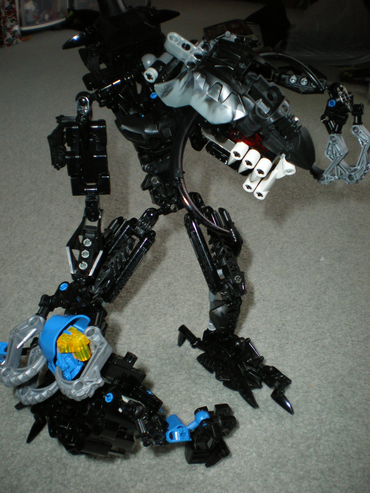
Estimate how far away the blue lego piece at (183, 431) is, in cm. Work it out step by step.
Edges: (167, 427), (209, 417)
Physical span: about 2.8 cm
Span in the image = sqrt((209 - 167)^2 + (427 - 417)^2) = 43 px
Focal length: about 510 px
Distance from the camera = focal length * physical span / span in the image = 510 * 2.8 / 43 = 33.2 cm
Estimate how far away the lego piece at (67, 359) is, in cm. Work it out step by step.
Edges: (67, 315), (67, 380)
Physical span: about 3.6 cm
Span in the image = 380 - 315 = 65 px
Distance from the camera = focal length * physical span / span in the image = 510 * 3.6 / 65 = 28.2 cm
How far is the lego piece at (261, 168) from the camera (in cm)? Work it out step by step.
Edges: (266, 158), (251, 181)
Physical span: about 1.5 cm
Span in the image = sqrt((266 - 251)^2 + (181 - 158)^2) = 27 px
Distance from the camera = focal length * physical span / span in the image = 510 * 1.5 / 27 = 28.3 cm
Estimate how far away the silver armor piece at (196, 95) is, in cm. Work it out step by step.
Edges: (155, 83), (241, 118)
Physical span: about 4.8 cm
Span in the image = sqrt((241 - 155)^2 + (118 - 83)^2) = 93 px
Distance from the camera = focal length * physical span / span in the image = 510 * 4.8 / 93 = 26.3 cm
